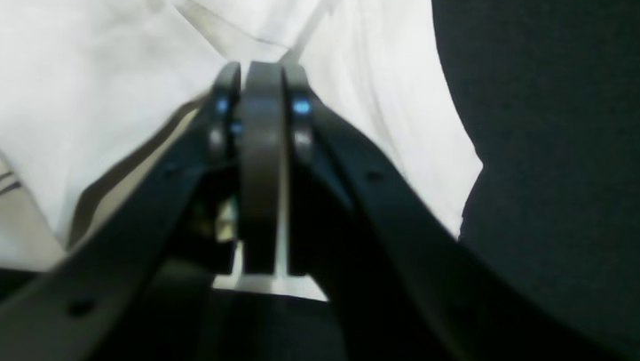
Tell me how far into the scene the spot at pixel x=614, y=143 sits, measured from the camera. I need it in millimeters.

189 mm, roughly.

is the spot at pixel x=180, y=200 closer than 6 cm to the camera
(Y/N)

N

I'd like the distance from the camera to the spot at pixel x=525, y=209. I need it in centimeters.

Its depth is about 19.1 cm.

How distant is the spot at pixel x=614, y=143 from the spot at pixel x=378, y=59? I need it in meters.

approx 0.091 m

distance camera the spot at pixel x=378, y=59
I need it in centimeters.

The spot at pixel x=378, y=59 sits about 18.2 cm away.

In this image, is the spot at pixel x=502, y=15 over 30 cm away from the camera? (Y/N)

N

